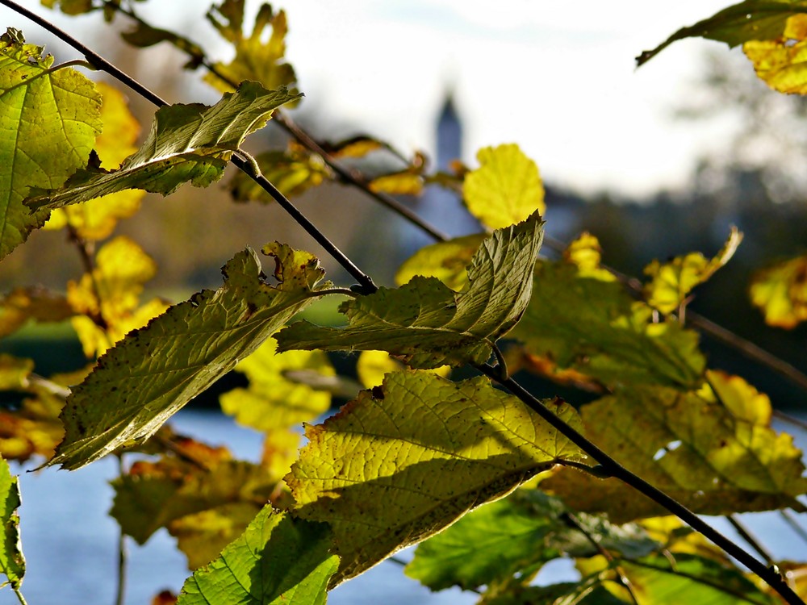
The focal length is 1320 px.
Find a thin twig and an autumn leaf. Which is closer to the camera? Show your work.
Thin twig: pixel (750, 539), depth ~ 49.7 cm
Autumn leaf: pixel (419, 462), depth ~ 31.9 cm
Depths: 31.9 < 49.7
Closer to the camera: autumn leaf
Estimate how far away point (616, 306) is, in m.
0.446
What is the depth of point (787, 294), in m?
0.627
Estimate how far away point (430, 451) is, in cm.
32.1
